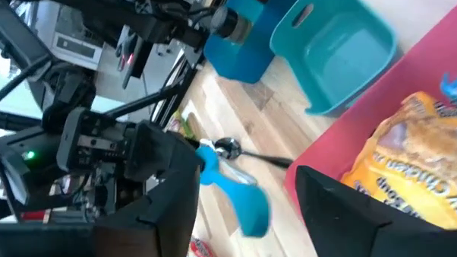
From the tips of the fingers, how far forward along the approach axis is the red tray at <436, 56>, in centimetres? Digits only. 9.9
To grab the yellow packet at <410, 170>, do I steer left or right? right
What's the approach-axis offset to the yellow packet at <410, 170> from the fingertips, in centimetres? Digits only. 7.0
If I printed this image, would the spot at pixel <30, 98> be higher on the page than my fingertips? yes
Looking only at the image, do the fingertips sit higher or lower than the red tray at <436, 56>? lower
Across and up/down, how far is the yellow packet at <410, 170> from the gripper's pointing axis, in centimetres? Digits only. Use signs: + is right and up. [13.0, -3.7]
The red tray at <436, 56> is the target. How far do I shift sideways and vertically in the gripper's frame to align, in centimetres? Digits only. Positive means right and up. [15.0, 4.4]
